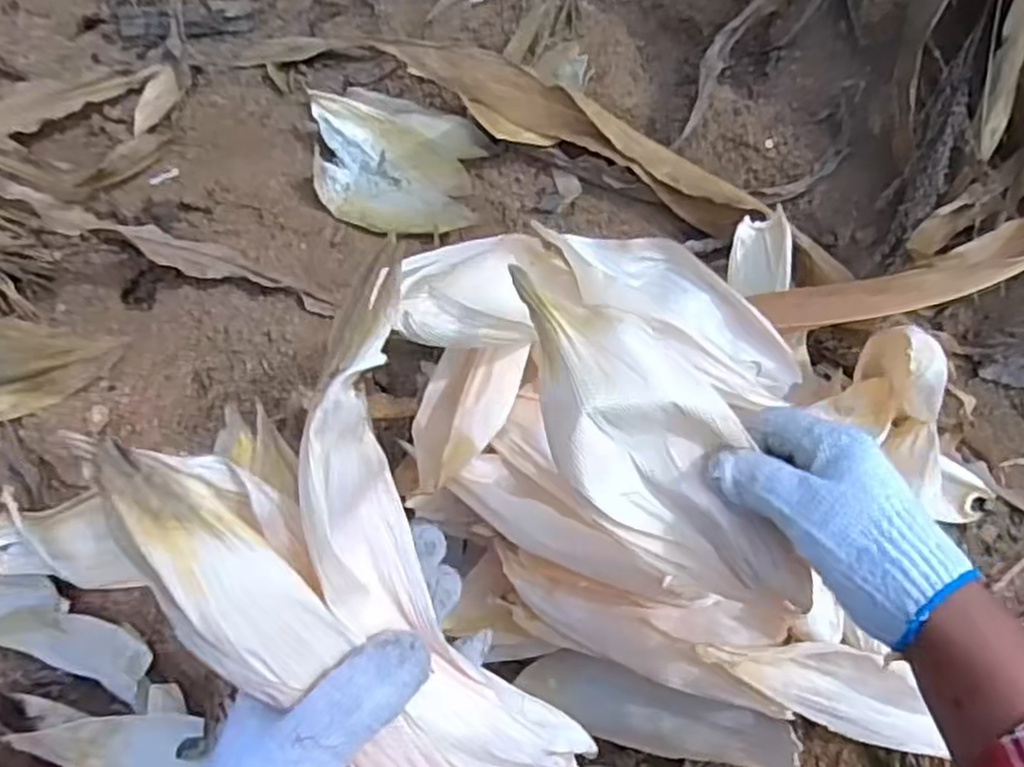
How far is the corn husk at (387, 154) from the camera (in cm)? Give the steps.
Edges: (313, 154), (488, 154)
True span ~ 18.4 cm
Span in pixels = 488 - 313 = 175 px
Focal length ~ 750 px
Depth = focal length * true span / span in pixels = 750 * 18.4 / 175 = 78.9 cm
